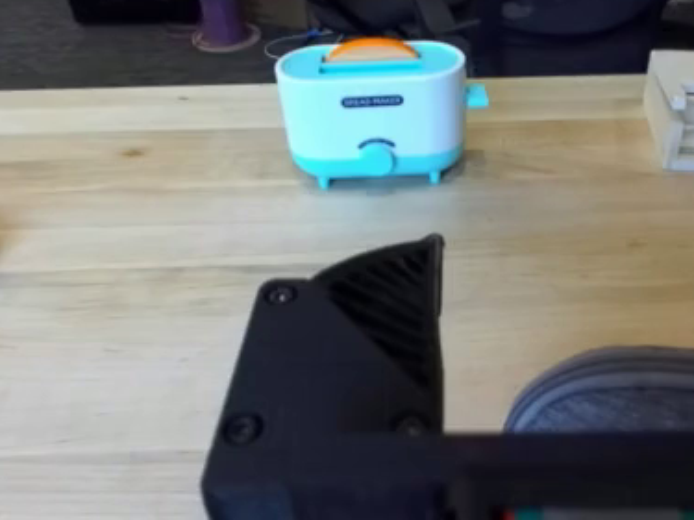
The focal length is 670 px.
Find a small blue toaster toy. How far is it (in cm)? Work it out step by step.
Location: (374, 93)
Endpoints: (378, 40), (385, 175)
Size in pixels = √((385 − 378)² + (175 − 40)²) = 135 px
Real size ≈ 9.8 cm
Distance = focal length × real size / size in pixels = 670 × 9.8 / 135 = 48.6 cm
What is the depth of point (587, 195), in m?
0.506
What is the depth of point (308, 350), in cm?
12.0
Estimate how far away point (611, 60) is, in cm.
145.7
